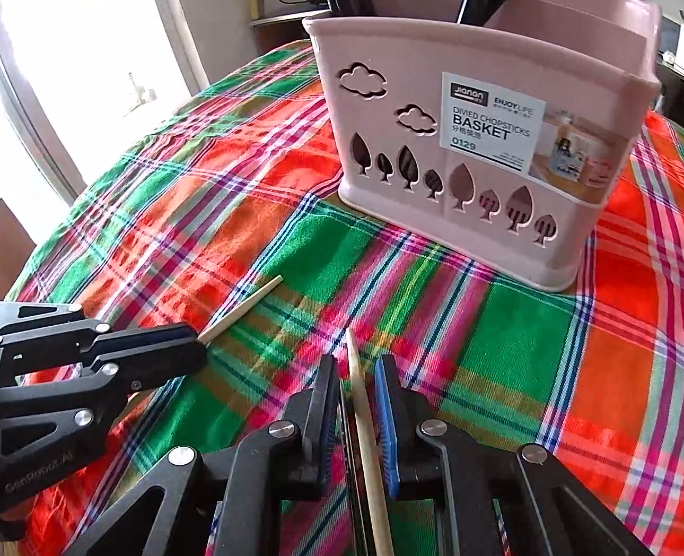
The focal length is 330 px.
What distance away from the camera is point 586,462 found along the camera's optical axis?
0.09 metres

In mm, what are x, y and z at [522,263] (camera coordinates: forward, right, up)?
(138, 85, 7)

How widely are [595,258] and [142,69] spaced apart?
393.0 cm

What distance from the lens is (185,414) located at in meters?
0.13

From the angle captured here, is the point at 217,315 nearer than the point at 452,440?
No

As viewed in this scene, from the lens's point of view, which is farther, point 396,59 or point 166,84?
point 166,84

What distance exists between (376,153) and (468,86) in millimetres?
65

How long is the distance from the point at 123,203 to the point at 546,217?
31.7 cm

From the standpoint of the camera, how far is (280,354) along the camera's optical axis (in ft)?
0.46

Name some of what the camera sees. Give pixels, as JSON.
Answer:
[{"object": "bright window", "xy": [75, 50]}]

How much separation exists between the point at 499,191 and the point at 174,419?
17.8 cm

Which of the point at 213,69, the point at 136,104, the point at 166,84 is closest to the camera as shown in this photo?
the point at 213,69

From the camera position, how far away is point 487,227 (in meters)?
0.14

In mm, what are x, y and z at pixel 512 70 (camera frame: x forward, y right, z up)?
(79, 54, 67)

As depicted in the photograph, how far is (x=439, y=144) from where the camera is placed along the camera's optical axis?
124 mm

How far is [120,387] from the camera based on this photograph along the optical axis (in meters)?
0.10

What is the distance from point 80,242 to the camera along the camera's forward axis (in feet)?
0.77

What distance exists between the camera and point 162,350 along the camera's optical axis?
123 mm
